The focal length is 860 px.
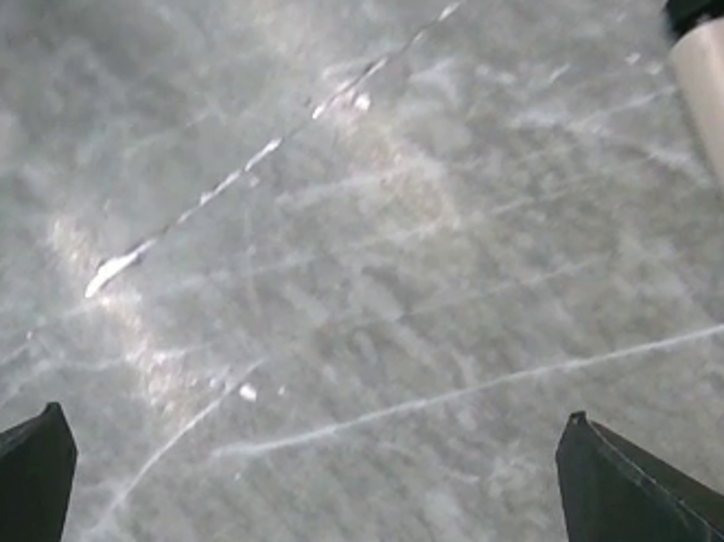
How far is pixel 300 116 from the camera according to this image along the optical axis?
40.2cm

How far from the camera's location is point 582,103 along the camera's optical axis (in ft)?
1.28

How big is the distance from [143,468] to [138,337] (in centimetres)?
6.1

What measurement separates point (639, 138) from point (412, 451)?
170 millimetres

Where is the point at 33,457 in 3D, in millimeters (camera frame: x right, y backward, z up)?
(-51, -130, -29)

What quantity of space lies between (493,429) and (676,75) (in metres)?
0.17

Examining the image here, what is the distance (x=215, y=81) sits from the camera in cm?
40.9

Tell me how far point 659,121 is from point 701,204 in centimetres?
4.1

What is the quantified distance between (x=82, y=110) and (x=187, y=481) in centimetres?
18.3

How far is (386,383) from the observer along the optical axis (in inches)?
15.04

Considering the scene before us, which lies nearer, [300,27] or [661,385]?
[661,385]

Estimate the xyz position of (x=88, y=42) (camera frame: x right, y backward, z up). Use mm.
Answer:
(-132, -418, 110)

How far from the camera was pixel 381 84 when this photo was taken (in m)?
0.40

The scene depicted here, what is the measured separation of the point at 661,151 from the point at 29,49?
300mm

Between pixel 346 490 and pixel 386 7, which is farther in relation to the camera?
pixel 386 7

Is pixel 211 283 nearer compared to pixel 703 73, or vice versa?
pixel 703 73

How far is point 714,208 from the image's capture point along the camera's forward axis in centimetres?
37.7

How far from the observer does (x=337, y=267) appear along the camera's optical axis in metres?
0.39

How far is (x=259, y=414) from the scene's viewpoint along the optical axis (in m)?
0.39

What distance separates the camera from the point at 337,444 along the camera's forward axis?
381 millimetres

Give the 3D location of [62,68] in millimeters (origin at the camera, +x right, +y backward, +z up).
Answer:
(-145, -418, 97)
